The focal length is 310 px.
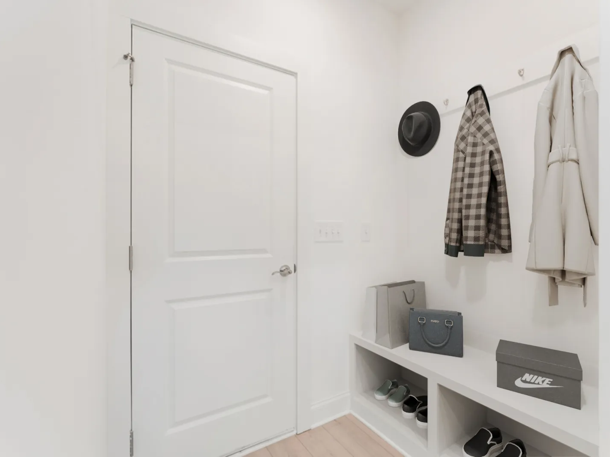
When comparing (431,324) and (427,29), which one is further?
(427,29)

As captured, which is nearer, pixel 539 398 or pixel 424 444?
pixel 539 398

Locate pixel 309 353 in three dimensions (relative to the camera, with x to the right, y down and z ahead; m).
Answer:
(0.02, 0.66, 1.63)

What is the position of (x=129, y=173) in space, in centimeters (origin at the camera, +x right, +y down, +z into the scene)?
(-69, -21, 119)

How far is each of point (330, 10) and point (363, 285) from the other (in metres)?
1.59

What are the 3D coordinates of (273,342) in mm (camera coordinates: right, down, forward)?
(-158, 569, 1531)

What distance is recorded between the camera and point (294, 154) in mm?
1609

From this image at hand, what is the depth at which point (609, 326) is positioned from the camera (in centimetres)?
50

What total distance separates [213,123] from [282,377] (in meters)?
1.27

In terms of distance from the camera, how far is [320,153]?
1.70m

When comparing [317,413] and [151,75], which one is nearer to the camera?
[151,75]

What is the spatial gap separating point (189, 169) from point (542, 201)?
143cm

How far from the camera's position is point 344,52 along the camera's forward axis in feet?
5.93

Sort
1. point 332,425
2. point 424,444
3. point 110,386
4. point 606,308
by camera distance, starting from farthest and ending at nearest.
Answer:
point 332,425
point 424,444
point 110,386
point 606,308

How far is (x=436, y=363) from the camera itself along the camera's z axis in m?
1.42

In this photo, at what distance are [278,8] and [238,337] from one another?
163 cm

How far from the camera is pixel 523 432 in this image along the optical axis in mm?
1430

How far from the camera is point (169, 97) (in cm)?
129

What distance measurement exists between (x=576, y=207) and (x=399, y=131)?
1.10 metres

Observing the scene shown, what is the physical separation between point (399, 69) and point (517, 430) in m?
2.12

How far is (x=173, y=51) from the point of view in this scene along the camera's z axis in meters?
1.29

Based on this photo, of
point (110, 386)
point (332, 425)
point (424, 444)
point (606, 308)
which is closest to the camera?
point (606, 308)

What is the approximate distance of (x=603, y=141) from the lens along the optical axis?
1.69ft
